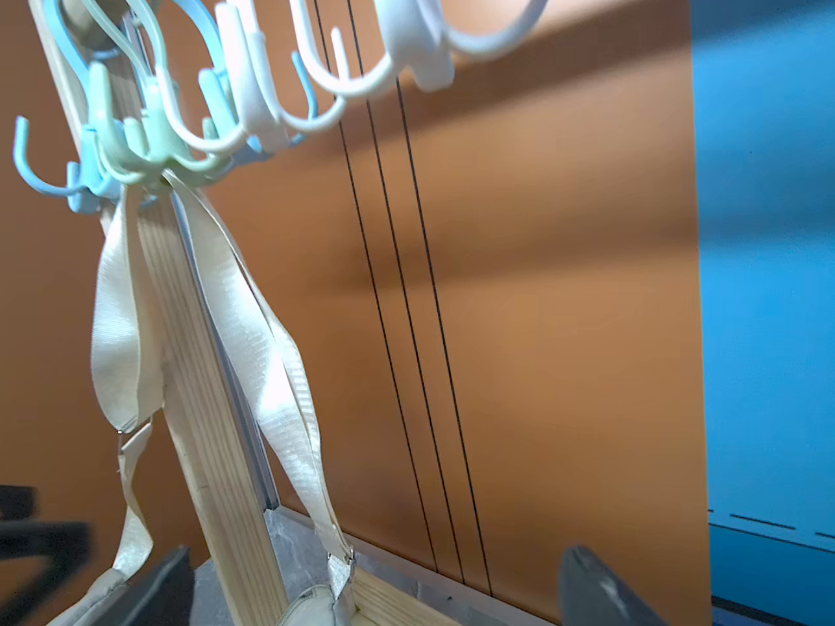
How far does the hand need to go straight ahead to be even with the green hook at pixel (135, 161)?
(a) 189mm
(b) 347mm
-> a
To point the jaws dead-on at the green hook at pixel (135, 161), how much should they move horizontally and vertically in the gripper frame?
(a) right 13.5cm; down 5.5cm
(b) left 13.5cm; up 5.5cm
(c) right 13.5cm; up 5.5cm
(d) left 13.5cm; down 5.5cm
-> b
